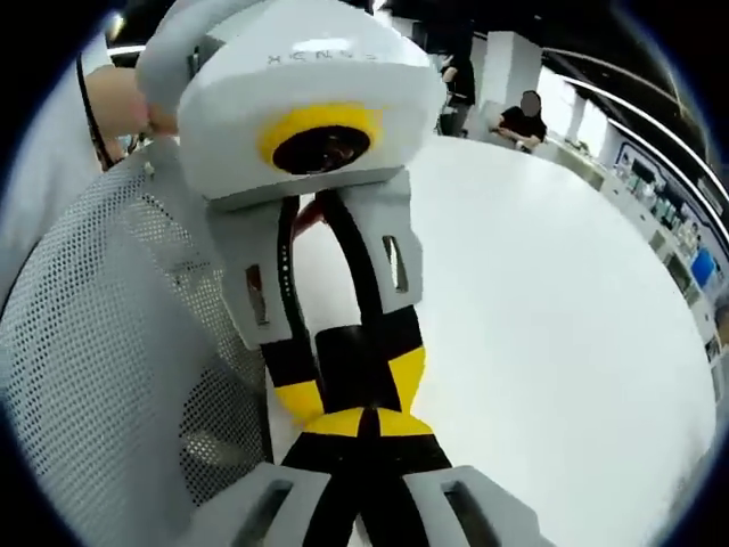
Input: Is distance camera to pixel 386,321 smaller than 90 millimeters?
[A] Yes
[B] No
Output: B
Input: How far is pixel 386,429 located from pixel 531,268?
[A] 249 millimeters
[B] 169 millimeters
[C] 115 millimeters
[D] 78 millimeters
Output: A
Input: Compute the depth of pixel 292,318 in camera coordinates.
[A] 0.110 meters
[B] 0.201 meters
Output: A
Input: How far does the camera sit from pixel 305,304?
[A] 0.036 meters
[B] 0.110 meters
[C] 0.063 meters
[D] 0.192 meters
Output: D
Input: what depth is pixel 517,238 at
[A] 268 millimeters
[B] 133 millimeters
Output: A
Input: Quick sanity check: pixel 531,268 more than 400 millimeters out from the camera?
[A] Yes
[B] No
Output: B
